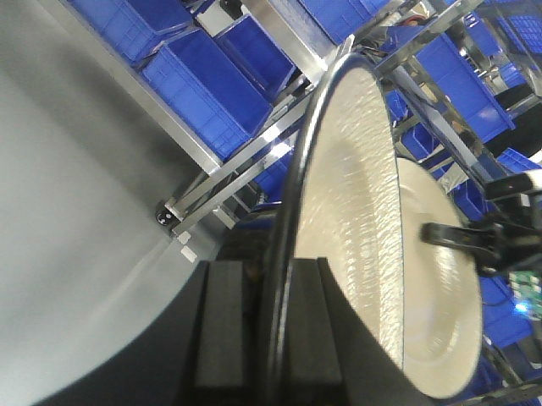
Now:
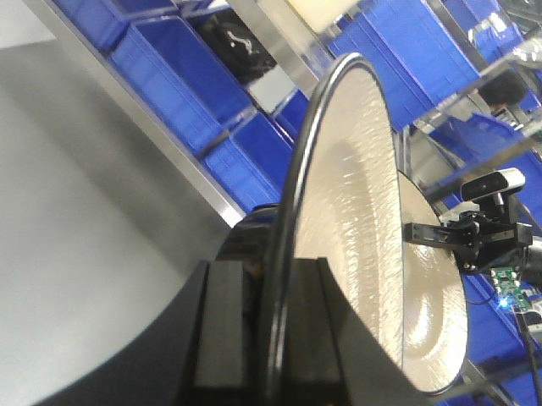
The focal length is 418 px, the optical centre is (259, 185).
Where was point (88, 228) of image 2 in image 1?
[31, 145]
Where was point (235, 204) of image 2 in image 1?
[176, 116]
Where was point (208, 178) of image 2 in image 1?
[147, 90]
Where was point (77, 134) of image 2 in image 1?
[19, 59]
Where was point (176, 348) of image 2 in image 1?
on the gripper
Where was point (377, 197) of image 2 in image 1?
moved
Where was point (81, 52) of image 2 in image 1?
out of view
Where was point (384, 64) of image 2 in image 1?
out of view
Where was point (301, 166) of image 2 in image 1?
moved
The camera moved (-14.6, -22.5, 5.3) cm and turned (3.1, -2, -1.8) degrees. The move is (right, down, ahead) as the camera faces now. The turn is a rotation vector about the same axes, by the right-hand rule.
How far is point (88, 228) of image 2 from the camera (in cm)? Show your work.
Match in image 1: (31, 145)
Lens distortion: small
Corrected for the turn = (31, 145) rotated by (-3.1, 2, 1.8) degrees = (51, 161)
Parallax in y = 161 - 228 = -67 px
Pixels from centre = 161 - 185 = -24 px
Depth = (focal length · move down - pixels from centre · move ahead) / parallax = (418 · (-22.5) - (-24) · 5.3) / (-67) = (-9405 - (-127.2)) / (-67) = -9277.8 / (-67) = 138.5 cm
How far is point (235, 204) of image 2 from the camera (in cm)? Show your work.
Match in image 1: (176, 116)
Lens distortion: small
Corrected for the turn = (176, 116) rotated by (-3.1, 2, 1.8) degrees = (193, 137)
Parallax in y = 137 - 204 = -67 px
Pixels from centre = 137 - 185 = -48 px
Depth = (focal length · move down - pixels from centre · move ahead) / parallax = (418 · (-22.5) - (-48) · 5.3) / (-67) = (-9405 - (-254.4)) / (-67) = -9150.6 / (-67) = 136.6 cm
